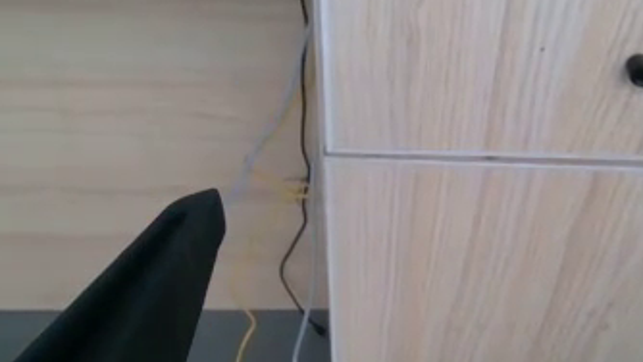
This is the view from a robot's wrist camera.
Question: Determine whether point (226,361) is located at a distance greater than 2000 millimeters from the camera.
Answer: No.

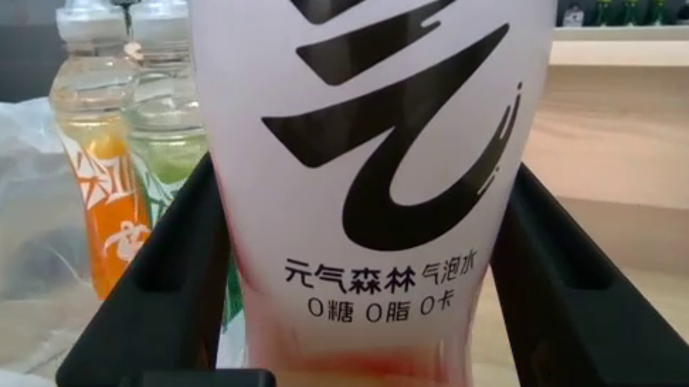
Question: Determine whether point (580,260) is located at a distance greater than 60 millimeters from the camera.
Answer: Yes.

